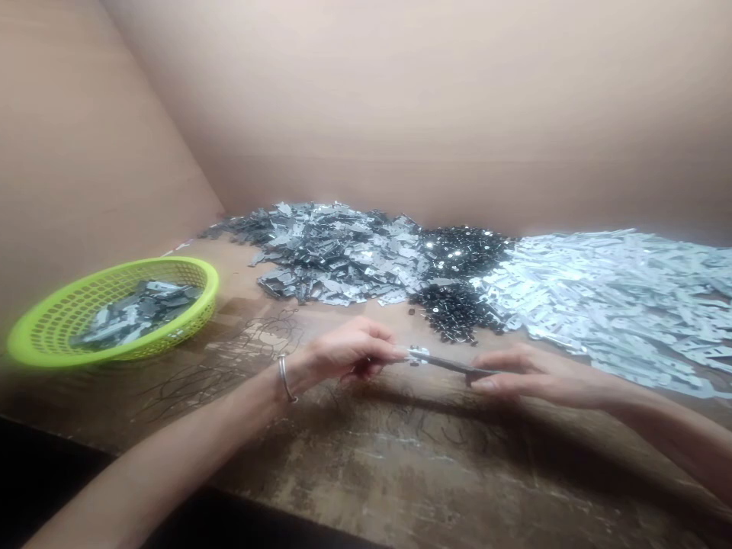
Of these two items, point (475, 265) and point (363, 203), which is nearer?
point (475, 265)

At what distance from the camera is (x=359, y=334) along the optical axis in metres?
0.226

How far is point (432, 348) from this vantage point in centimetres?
33.6

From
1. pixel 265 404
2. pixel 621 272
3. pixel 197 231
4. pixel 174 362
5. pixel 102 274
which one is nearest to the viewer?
pixel 265 404

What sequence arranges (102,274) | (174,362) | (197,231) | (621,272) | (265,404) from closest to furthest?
(265,404) < (174,362) < (102,274) < (621,272) < (197,231)

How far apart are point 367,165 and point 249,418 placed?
1.769ft

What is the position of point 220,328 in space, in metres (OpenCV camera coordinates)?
(-0.225, 0.111, 0.365)

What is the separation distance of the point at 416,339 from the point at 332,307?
5.79 inches

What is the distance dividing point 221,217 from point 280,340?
0.538 meters

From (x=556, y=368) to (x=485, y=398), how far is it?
0.374 ft

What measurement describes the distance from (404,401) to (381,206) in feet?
1.602

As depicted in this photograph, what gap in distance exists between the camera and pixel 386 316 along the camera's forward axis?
0.381 meters

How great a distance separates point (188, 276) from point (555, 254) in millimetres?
684

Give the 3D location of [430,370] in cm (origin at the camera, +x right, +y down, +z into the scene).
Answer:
(8.1, 16.1, 30.7)

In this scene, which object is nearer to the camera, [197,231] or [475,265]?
[475,265]

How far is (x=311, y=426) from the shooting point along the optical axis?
0.257 meters

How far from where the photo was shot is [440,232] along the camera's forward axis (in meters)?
0.528

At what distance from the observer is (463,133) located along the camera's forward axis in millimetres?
399

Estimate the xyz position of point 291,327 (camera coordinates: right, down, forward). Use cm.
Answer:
(-11.4, 10.7, 36.5)

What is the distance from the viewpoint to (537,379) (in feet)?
0.666

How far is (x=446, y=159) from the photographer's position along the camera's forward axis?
43.6 centimetres

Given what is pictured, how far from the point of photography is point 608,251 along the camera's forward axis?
0.473m
